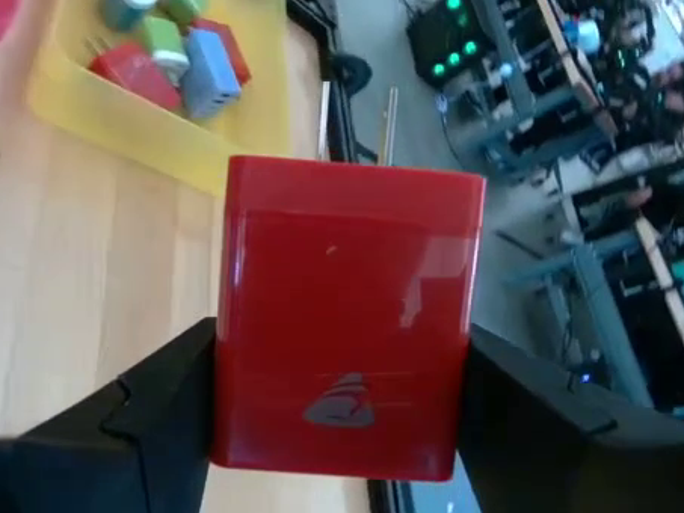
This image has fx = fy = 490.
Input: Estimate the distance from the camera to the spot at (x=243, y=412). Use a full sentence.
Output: In this image, the depth of the spot at (x=243, y=412) is roughly 85 millimeters.
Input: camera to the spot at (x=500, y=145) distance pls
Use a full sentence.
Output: Looking through the camera, the spot at (x=500, y=145) is about 3534 millimeters away.
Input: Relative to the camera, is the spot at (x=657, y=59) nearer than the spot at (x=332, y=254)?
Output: No.
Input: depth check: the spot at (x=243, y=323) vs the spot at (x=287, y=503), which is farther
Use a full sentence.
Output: Comparing the spot at (x=243, y=323) with the spot at (x=287, y=503), the object at greater depth is the spot at (x=287, y=503).
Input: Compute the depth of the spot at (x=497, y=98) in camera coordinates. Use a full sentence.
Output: The camera's distance to the spot at (x=497, y=98) comes out to 3562 millimeters.
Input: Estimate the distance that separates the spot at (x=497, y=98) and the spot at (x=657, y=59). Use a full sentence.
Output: The actual distance between the spot at (x=497, y=98) and the spot at (x=657, y=59) is close to 1108 millimeters.
